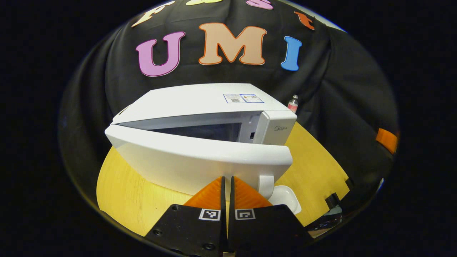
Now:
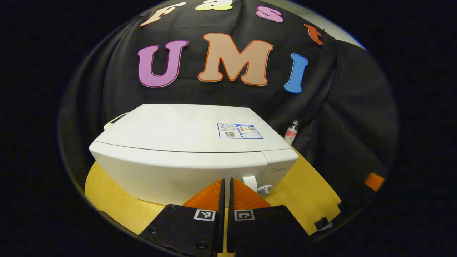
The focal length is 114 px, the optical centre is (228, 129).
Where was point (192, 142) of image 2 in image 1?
[207, 106]
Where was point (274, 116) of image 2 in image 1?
[275, 92]
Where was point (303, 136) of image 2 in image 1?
[305, 111]
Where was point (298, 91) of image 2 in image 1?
[295, 69]
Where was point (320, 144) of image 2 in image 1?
[322, 120]
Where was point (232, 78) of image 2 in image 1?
[231, 60]
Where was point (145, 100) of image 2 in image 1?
[149, 88]
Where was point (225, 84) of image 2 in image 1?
[225, 66]
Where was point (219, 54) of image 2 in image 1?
[216, 40]
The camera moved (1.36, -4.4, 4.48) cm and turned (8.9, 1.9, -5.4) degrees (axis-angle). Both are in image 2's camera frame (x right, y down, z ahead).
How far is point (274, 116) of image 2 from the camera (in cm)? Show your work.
In image 1: (275, 92)
Lens distortion: too large to triangulate
Estimated depth ≈ 72.7 cm
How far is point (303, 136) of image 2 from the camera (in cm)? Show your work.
In image 1: (305, 111)
Lens distortion: too large to triangulate
Estimated depth ≈ 87.7 cm
